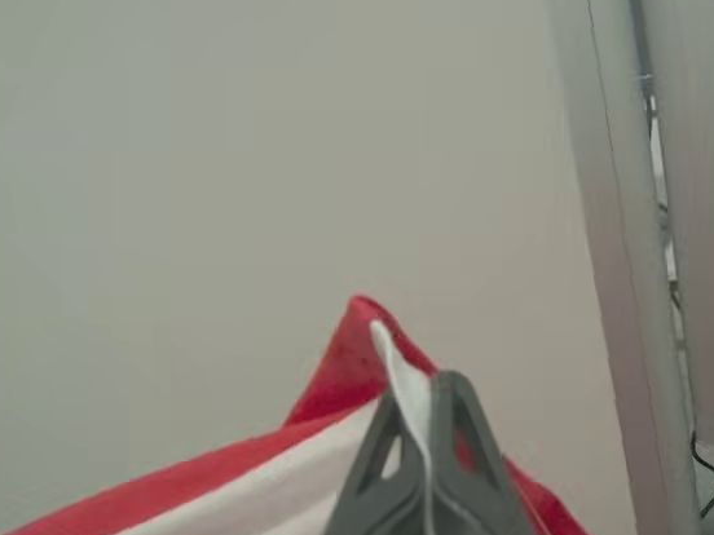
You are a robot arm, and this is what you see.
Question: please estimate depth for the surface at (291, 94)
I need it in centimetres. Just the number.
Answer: 41.1

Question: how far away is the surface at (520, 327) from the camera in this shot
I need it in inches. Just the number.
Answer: 14.3

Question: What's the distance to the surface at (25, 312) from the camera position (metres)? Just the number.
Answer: 0.606

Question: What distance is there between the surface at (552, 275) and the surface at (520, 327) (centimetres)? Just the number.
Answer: 3.7

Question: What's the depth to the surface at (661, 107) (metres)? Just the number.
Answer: 0.306

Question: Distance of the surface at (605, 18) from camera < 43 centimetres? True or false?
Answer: true

